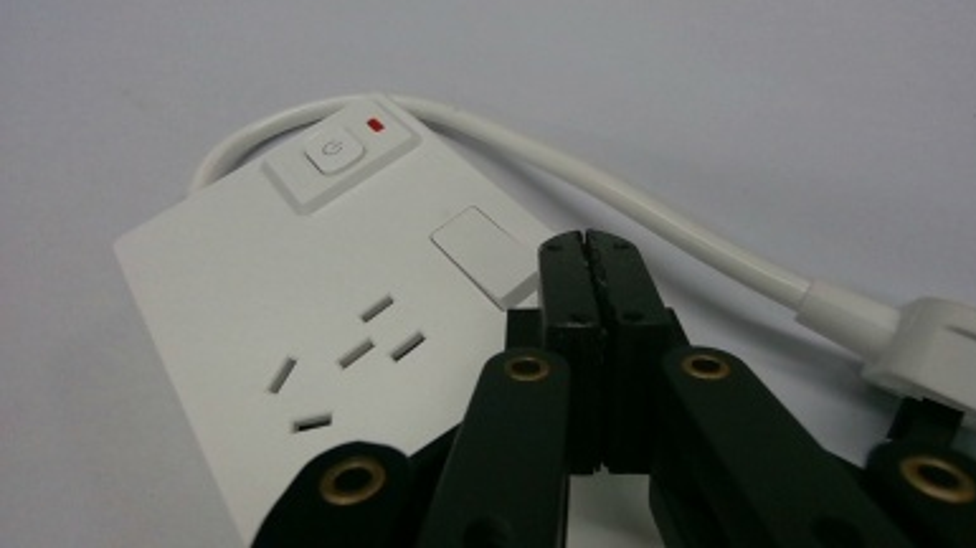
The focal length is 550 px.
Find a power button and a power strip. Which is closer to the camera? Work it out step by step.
Power button: pixel (333, 148), depth ≈ 15.1 cm
Power strip: pixel (325, 277), depth ≈ 12.8 cm
Depths: 12.8 < 15.1
Answer: power strip
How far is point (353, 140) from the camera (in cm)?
15.2
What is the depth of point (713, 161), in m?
0.171
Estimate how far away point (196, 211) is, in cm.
14.6
